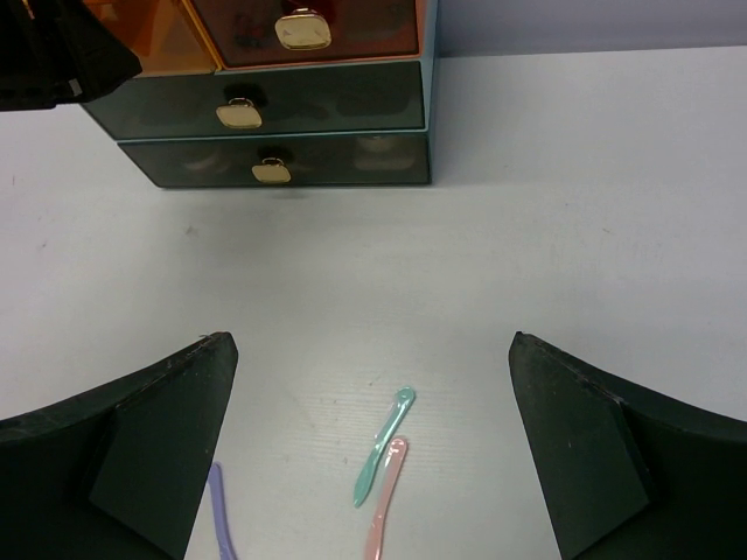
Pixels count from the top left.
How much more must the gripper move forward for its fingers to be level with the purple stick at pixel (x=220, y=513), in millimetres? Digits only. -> 20
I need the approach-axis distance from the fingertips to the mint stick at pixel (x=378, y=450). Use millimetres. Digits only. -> 62
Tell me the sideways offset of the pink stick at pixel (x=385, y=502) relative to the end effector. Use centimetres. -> right: 1.3
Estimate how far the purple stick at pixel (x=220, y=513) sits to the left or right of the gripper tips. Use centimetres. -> left: 12.6
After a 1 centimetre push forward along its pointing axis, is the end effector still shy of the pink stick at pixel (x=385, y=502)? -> yes
